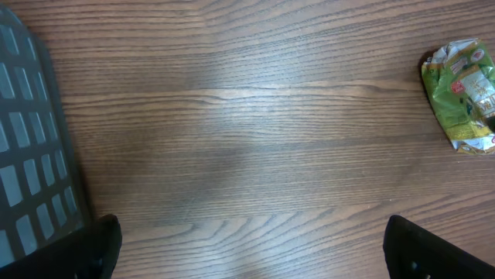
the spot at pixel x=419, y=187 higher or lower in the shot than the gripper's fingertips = higher
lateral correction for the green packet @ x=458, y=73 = right
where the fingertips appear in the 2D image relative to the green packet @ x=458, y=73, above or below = below
